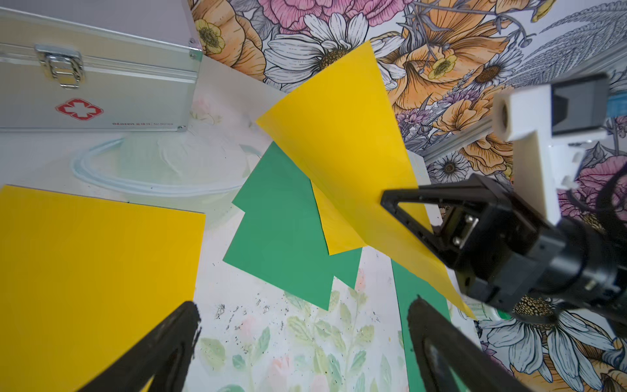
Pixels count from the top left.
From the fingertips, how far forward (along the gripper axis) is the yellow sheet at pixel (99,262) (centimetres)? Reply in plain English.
Ignoring sideways offset, the yellow sheet at pixel (99,262) is ahead of the fingertips along the tool axis by 13.4 centimetres.
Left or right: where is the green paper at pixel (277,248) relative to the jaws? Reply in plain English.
To center on the green paper at pixel (277,248), the arm must translate left.
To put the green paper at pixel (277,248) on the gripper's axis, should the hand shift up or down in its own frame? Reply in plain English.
For pointing at the green paper at pixel (277,248), the required vertical shift in gripper coordinates is down.
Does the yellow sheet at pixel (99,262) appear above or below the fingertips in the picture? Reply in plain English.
In the picture, the yellow sheet at pixel (99,262) is above the fingertips.
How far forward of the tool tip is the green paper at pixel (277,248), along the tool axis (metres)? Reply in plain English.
The approach-axis offset between the TCP and the green paper at pixel (277,248) is 0.244 metres.
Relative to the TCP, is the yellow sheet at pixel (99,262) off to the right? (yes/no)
no
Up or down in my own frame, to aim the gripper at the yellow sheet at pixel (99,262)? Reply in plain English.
In the end effector's frame, the vertical direction toward the yellow sheet at pixel (99,262) is down.
